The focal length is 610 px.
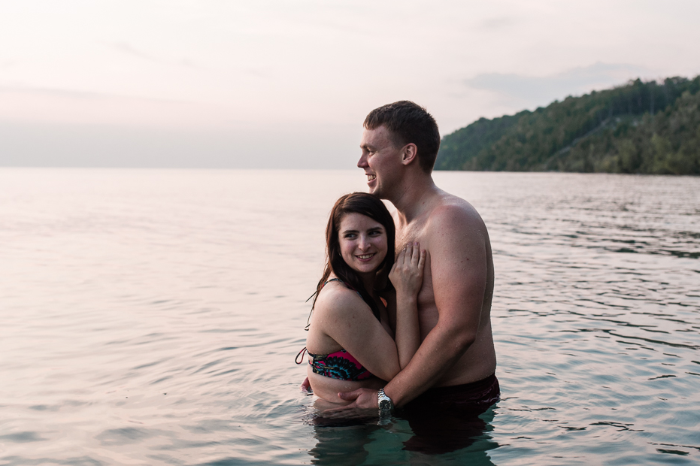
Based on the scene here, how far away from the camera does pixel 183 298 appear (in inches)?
519

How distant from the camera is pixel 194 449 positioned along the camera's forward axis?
5.47 m

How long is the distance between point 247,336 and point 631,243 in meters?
17.4

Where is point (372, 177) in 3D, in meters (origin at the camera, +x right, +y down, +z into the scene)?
(0.20, -0.49, 5.39)

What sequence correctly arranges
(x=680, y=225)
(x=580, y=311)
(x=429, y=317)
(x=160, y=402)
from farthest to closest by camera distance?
(x=680, y=225), (x=580, y=311), (x=160, y=402), (x=429, y=317)

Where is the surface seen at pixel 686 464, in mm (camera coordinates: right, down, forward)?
(2789, 1926, 5040)

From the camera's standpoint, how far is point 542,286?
1446 centimetres

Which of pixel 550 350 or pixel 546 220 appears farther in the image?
pixel 546 220

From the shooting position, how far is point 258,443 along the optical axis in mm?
5562

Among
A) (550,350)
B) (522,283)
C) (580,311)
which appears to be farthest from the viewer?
(522,283)

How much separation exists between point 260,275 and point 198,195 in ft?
168

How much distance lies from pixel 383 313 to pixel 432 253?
0.81 meters

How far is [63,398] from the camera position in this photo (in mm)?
7052

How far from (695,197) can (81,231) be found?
46.8 m

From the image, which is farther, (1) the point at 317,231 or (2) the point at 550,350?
(1) the point at 317,231

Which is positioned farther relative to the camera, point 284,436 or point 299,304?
point 299,304

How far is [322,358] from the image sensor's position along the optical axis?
5.31 meters

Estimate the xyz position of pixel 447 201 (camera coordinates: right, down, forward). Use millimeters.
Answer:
(794, -253, 4946)

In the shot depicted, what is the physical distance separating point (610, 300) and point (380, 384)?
901 cm

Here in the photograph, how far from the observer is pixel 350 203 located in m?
5.03

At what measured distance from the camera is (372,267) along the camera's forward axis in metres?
5.05

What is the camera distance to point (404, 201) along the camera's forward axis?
17.7ft

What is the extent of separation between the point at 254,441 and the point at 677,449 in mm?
3778
